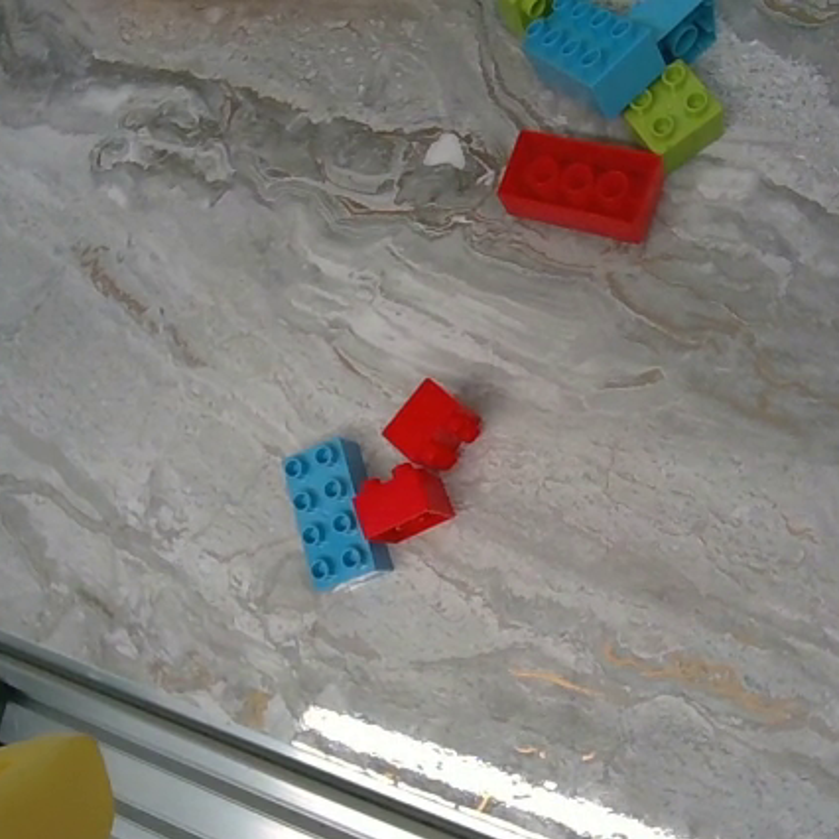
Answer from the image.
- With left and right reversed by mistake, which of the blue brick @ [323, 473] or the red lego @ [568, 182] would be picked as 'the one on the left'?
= the red lego
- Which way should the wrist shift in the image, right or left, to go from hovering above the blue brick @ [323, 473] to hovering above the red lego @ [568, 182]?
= right
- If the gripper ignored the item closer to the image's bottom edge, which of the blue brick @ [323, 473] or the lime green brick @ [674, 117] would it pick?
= the lime green brick
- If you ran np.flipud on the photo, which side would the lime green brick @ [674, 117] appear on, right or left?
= right
